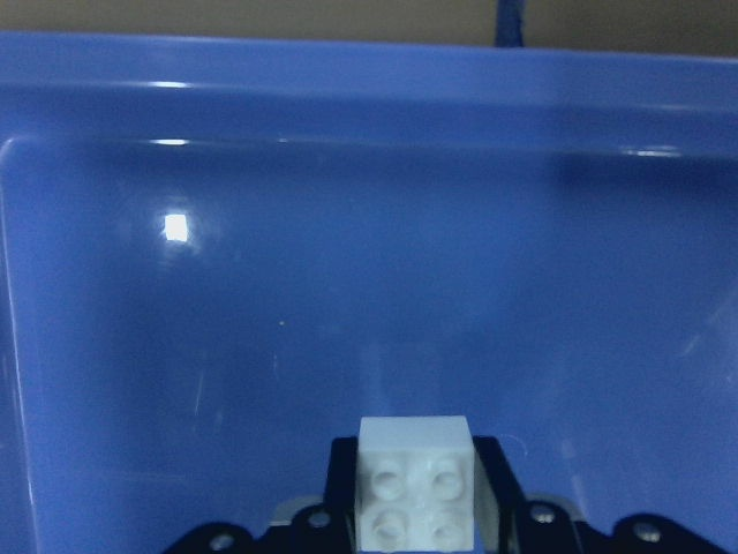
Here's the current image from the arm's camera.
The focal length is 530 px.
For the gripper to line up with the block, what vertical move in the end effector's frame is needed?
Up: 1.1 centimetres

